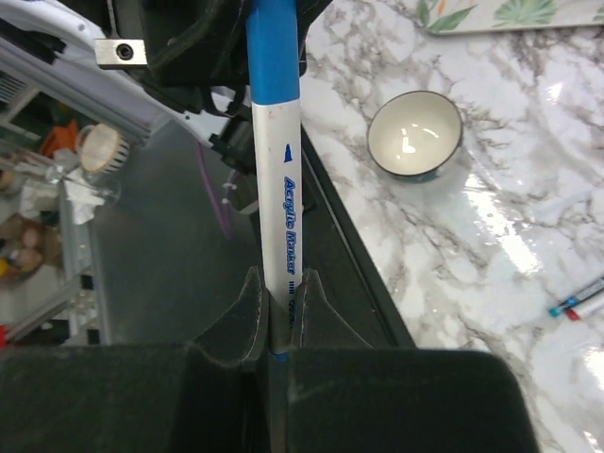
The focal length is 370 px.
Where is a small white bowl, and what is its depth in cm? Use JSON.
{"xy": [413, 136], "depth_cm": 49.3}
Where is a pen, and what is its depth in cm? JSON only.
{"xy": [559, 311], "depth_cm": 38.4}
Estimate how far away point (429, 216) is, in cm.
47.6
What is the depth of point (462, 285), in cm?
43.8
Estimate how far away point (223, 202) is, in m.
0.630
